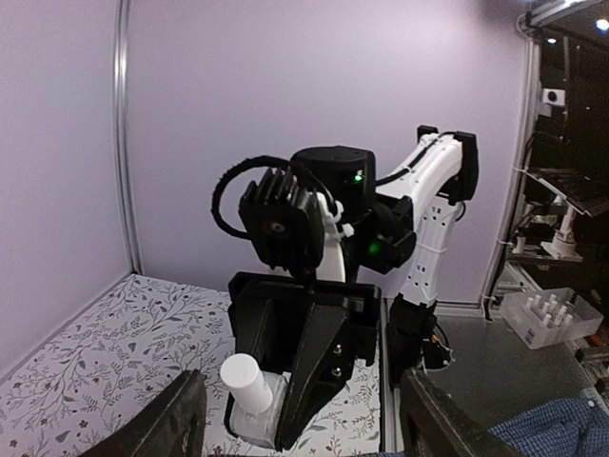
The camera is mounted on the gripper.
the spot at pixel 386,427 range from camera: 44.4 cm
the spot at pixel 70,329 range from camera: 59.7 cm
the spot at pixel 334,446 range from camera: 41.6 cm
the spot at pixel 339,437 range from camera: 43.2 cm
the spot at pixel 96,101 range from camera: 68.4 cm
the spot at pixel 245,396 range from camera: 11.7 cm
